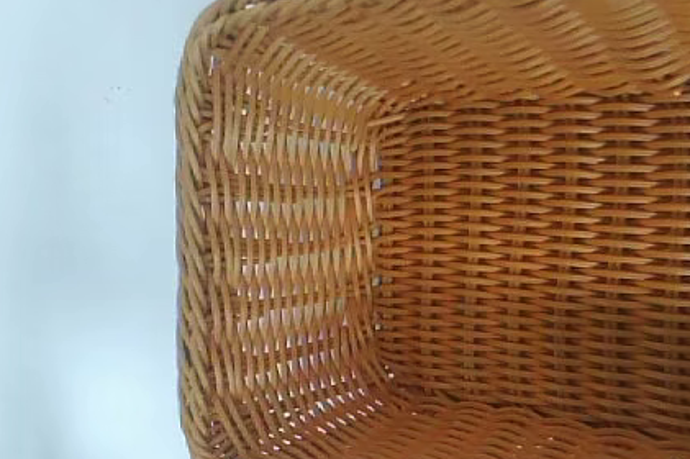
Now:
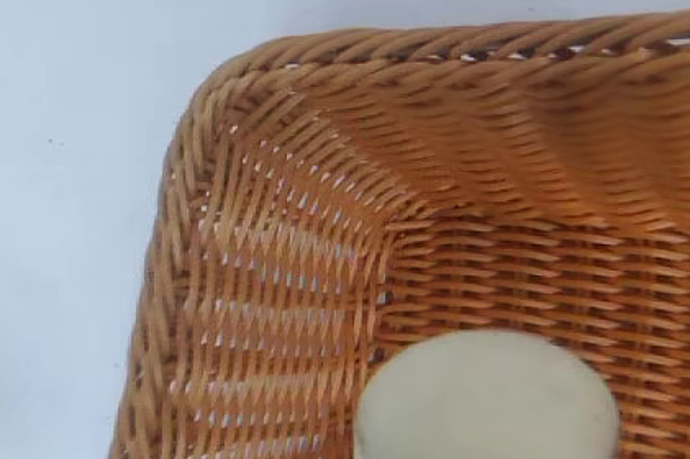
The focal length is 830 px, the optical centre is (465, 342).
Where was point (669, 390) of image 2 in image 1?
[592, 229]
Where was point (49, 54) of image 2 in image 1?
[104, 11]
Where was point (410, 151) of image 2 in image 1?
[366, 58]
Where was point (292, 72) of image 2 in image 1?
[250, 11]
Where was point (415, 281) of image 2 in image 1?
[398, 166]
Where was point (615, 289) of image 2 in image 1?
[547, 150]
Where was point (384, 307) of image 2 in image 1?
[378, 191]
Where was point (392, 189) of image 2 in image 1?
[365, 91]
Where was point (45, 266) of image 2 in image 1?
[132, 191]
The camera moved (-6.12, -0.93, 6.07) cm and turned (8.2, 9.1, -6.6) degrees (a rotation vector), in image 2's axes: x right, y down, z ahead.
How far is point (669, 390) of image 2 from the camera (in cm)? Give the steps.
Same point in image 1: (592, 229)
Lens distortion: small
Corrected for the turn = (592, 229) rotated by (-8.2, -9.1, 6.6) degrees = (464, 357)
Parallax in x = 464 − 669 = -205 px
Pixels from centre = 464 − 465 = -1 px
Depth = (focal length × move right − pixels from centre × move ahead) / parallax = (830 × (-6.12) − (-1) × 6.07) / (-205) = (-5079.6 − (-6.07)) / (-205) = -5073.53 / (-205) = 24.7 cm
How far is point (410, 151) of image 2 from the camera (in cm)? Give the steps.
Same point in image 1: (366, 58)
Lens distortion: small
Corrected for the turn = (366, 58) rotated by (-8.2, -9.1, 6.6) degrees = (262, 162)
Parallax in x = 262 − 410 = -148 px
Pixels from centre = 262 − 465 = -203 px
Depth = (focal length × move right − pixels from centre × move ahead) / parallax = (830 × (-6.12) − (-203) × 6.07) / (-148) = (-5079.6 − (-1232.21)) / (-148) = -3847.39 / (-148) = 26.0 cm
